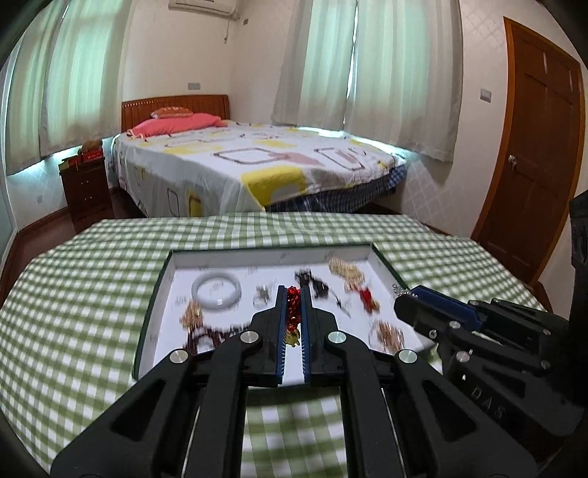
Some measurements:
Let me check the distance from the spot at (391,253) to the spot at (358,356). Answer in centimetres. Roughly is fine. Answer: Around 39 cm.
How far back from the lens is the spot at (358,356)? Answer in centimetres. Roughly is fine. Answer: Around 7 cm.
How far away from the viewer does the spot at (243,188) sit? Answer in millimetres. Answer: Around 513 mm.
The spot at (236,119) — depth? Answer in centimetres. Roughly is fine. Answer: Around 248 cm.
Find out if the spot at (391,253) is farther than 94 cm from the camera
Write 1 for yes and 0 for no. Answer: 0
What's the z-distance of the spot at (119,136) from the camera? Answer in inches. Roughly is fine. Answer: Around 58 in.
